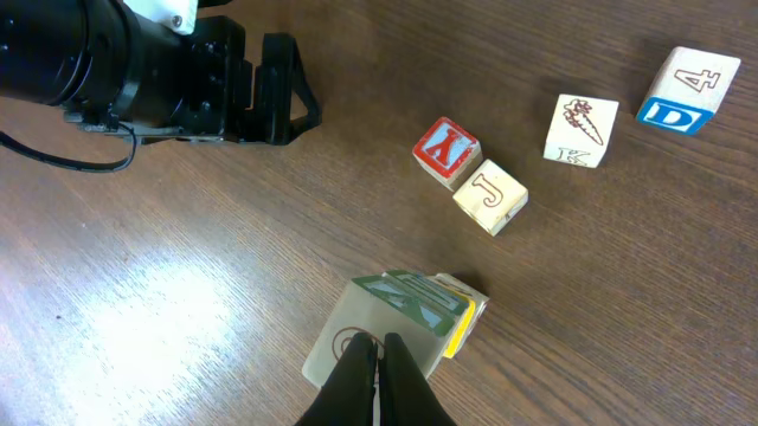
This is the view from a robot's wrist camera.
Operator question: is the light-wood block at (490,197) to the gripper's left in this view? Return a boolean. False
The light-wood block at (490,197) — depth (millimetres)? Roughly 217 mm
